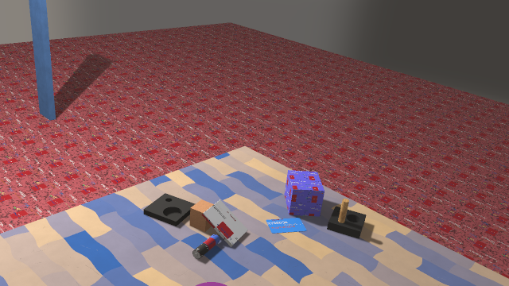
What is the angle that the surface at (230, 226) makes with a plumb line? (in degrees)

57

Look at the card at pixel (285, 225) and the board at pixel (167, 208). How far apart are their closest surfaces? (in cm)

17

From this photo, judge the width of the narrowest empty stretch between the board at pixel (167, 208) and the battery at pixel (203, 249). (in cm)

9

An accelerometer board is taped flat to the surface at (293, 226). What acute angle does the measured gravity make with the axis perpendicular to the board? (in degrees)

0

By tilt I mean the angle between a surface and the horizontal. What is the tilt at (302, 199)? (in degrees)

90

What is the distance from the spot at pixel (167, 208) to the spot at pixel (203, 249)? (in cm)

18

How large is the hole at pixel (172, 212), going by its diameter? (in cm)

4

